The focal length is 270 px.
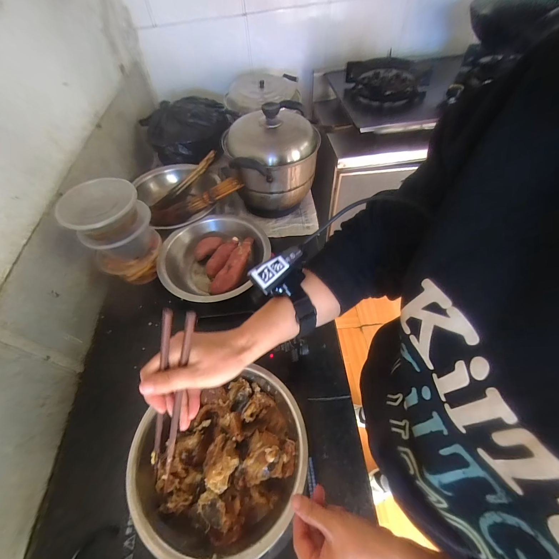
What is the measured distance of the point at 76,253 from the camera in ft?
1.811

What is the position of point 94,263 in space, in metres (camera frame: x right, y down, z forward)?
(-0.409, -0.035, 0.594)

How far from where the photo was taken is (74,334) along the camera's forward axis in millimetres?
534

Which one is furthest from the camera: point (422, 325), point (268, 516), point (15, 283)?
point (15, 283)

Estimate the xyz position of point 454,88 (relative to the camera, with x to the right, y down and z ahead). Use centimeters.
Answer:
(55.1, -60.0, 84.6)

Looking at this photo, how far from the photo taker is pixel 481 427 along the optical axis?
0.199 m

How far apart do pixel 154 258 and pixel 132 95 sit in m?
0.614

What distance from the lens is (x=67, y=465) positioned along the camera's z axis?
1.533ft

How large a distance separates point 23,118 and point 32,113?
0.099 ft

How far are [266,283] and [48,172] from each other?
517 mm

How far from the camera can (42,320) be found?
0.473 metres

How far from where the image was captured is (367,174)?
3.144ft

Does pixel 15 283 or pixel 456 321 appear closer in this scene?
pixel 456 321

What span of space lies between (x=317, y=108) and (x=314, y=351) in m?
1.046

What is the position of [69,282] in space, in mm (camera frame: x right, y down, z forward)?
(-419, 6, 536)

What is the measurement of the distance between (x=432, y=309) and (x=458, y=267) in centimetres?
3.9

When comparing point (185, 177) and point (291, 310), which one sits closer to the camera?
point (291, 310)

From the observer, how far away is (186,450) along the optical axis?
0.369 m

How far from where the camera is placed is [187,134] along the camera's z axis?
31.72 inches

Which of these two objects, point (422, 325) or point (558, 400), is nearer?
point (558, 400)

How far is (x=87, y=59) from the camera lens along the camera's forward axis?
669 mm

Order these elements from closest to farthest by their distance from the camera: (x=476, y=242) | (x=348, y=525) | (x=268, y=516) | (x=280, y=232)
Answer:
(x=476, y=242) < (x=348, y=525) < (x=268, y=516) < (x=280, y=232)
